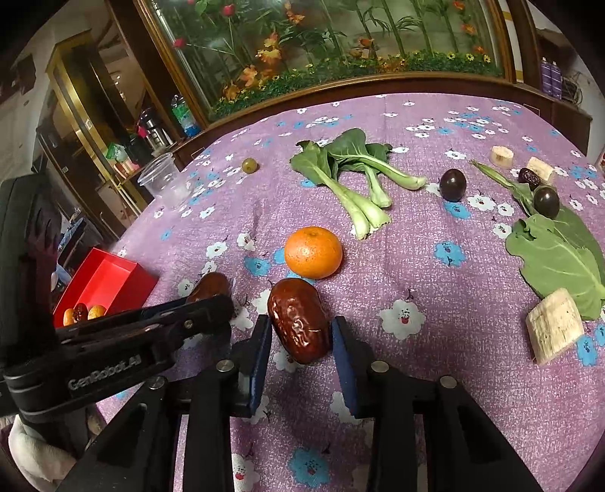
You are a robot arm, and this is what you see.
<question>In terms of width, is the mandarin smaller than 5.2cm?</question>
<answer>Yes.</answer>
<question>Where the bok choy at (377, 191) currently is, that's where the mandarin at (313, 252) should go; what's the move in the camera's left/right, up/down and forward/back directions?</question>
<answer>5.8cm right, 5.3cm up, 4.2cm forward.</answer>
